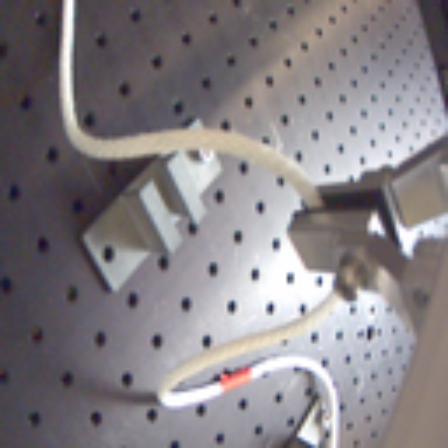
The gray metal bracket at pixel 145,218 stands 28 mm high.
